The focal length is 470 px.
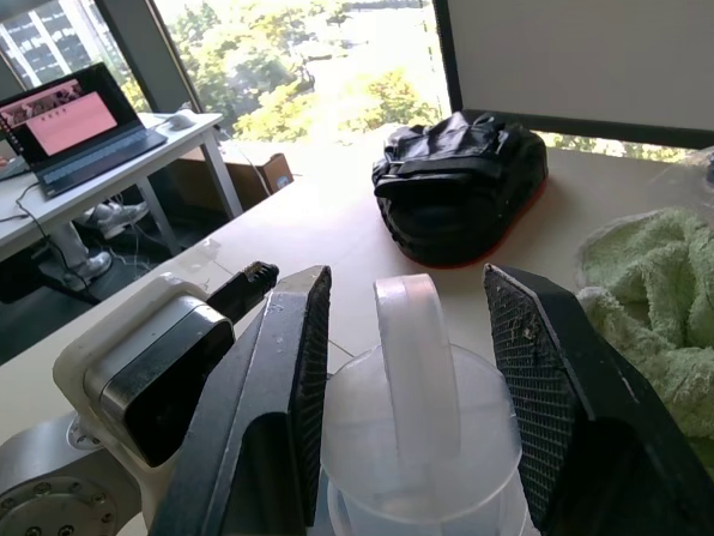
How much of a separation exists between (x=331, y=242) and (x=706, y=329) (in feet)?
1.262

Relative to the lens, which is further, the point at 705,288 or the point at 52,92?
the point at 52,92

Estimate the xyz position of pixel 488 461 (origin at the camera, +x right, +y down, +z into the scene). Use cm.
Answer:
(2.1, 3.1, 8.0)

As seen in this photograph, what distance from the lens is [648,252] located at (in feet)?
1.161

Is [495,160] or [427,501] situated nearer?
[427,501]

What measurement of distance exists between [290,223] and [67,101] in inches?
27.40

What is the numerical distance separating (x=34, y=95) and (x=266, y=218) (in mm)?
685

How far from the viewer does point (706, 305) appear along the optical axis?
0.305 m

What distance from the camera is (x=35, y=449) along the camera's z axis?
184 millimetres

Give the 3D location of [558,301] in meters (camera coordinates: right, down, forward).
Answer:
(0.033, 0.006, 0.081)

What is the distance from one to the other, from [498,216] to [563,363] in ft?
1.366

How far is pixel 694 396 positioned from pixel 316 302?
0.255 meters

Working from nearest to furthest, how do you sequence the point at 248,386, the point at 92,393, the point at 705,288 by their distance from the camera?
1. the point at 248,386
2. the point at 92,393
3. the point at 705,288

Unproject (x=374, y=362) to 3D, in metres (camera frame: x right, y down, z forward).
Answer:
(0.003, 0.018, 0.092)

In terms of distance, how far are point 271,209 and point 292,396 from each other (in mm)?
666

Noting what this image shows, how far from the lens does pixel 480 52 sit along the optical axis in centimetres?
92.1

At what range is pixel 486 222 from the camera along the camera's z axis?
46.2 centimetres

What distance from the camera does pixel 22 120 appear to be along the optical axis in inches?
39.27

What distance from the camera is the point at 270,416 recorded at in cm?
6.3

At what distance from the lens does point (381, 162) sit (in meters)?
0.577

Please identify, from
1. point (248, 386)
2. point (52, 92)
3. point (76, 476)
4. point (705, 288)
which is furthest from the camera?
point (52, 92)

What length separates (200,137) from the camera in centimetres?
106.8

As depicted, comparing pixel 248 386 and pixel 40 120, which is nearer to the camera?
pixel 248 386
